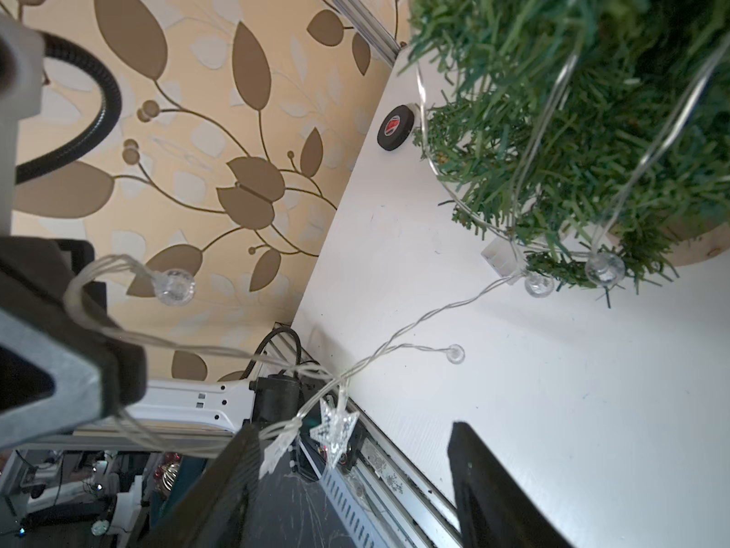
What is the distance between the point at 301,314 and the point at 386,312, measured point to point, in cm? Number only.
27.4
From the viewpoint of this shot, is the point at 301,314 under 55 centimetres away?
No
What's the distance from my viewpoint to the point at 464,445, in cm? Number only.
8.8
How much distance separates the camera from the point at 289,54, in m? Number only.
0.685
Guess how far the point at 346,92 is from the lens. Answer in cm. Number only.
78.7
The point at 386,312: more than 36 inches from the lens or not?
No
